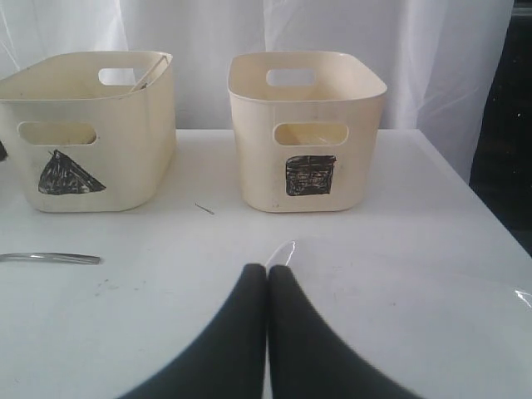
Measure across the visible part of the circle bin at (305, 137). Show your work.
Physical span ≈ 14.5 cm
Opposite edges: (234, 131), (376, 131)
Span in the image = 376 - 234 = 142 px
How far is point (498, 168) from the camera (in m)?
0.900
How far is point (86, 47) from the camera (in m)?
0.743
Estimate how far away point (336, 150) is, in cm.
41.5
